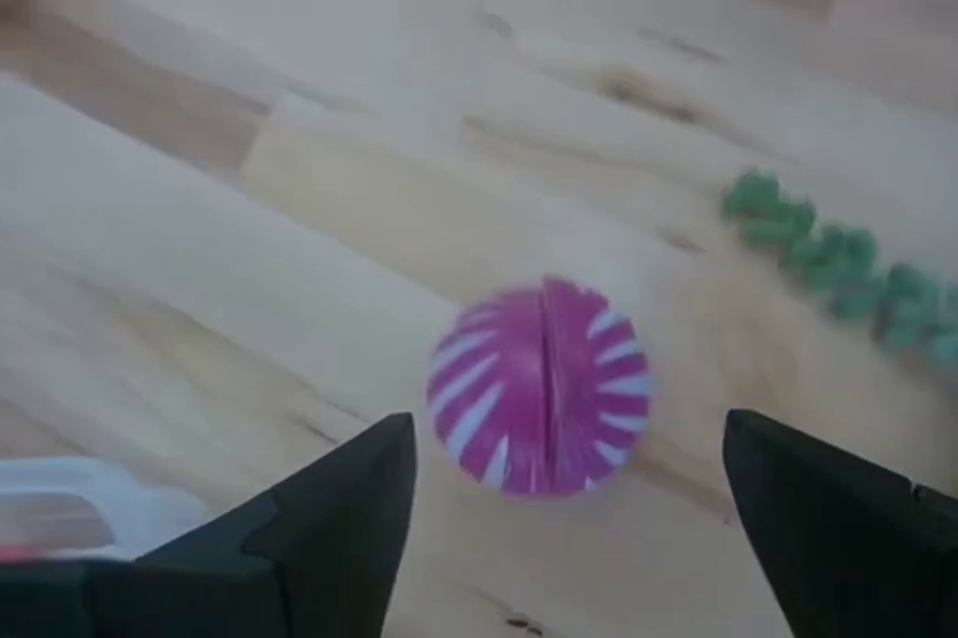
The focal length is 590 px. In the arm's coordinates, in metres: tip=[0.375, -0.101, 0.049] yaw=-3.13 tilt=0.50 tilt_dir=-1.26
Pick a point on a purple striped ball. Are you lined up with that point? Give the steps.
Purple striped ball: at (540, 380)
Spot straight below the gripper: (579, 427)
Error right in the image ≈ -0.009 m
Error up in the image ≈ 0.010 m
Image right, in the arm's axes = (cos(yaw), sin(yaw)) = (cos(-3.13), sin(-3.13)) = (-1.000, -0.012)
Image up, in the arm's axes = (-sin(yaw), cos(yaw)) = (0.012, -1.000)
Move = error right × image right + error up × image up = -0.009 × (-1.000, -0.012) + 0.010 × (0.012, -1.000) = (0.009, -0.010) m
Target = tip + move = (0.375, -0.101) + (0.009, -0.010) = (0.384, -0.111) m
Distance to move = √(0.009² + (-0.010)²) = 0.013 m
Lined up (within 0.02 m)? 0.013 < 0.02, so yes
